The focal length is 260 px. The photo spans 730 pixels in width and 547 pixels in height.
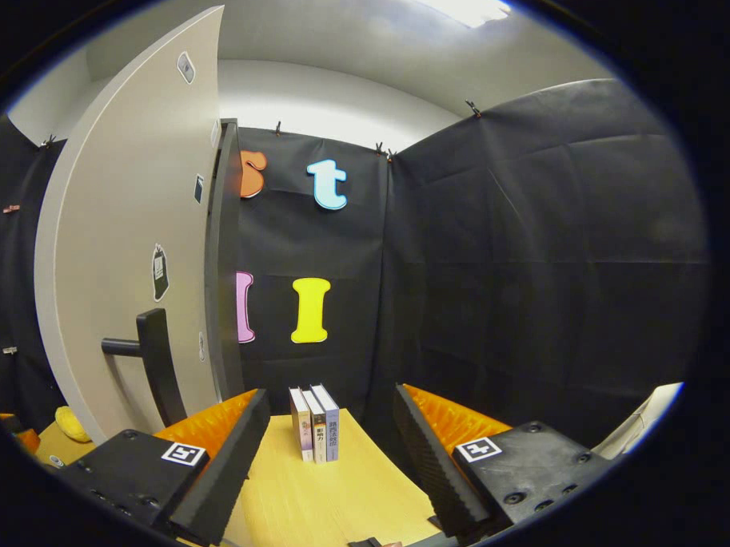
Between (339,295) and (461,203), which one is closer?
(461,203)

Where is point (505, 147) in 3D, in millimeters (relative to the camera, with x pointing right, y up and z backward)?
(447, 429, -609)

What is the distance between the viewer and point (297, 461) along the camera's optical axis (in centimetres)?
51.6

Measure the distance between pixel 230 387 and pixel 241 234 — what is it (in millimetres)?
680

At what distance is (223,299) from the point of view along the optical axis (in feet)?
1.284

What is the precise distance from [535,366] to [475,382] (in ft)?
0.706

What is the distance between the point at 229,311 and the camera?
44.9 centimetres

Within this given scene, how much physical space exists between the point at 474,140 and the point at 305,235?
77.0 centimetres

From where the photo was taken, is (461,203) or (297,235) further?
(297,235)

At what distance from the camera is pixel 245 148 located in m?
0.866

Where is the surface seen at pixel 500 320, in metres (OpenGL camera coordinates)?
(0.383, -0.146, -0.636)

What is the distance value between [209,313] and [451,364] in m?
0.737

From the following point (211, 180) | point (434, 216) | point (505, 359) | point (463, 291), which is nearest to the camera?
point (211, 180)

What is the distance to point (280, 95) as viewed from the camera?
0.986 metres

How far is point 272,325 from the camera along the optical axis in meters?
0.923

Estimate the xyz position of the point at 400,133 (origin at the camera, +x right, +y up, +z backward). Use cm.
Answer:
(24.7, 94.5, -131.7)

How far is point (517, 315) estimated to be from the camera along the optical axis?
58.9 cm

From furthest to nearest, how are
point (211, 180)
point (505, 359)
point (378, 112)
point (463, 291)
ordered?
point (378, 112)
point (463, 291)
point (505, 359)
point (211, 180)

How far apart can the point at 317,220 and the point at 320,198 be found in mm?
113

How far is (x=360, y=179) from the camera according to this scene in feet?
3.712

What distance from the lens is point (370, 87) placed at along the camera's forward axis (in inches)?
50.02

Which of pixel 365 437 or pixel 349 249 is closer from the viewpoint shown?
pixel 365 437

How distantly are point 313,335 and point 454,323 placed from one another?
0.560 m
